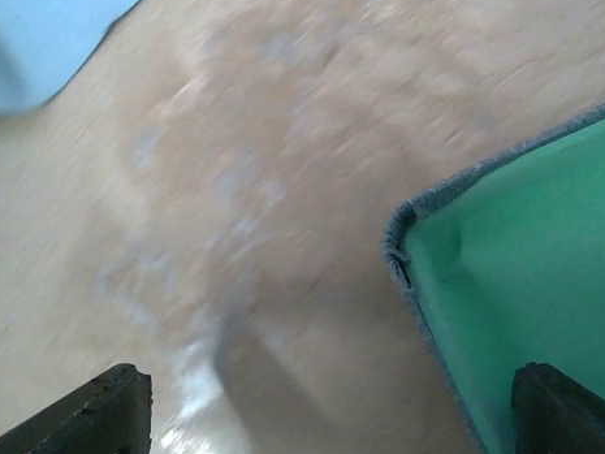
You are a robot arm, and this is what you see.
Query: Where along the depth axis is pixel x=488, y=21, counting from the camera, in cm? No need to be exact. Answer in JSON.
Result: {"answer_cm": 10}
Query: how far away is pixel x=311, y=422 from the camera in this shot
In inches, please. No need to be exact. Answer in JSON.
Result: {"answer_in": 4}
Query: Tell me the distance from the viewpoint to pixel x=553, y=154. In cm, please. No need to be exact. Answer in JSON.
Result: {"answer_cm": 9}
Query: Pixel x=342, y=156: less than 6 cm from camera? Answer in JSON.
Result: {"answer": false}
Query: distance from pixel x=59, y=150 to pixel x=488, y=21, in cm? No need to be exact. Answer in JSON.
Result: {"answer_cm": 11}
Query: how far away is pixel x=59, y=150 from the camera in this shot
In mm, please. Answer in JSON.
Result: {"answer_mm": 130}
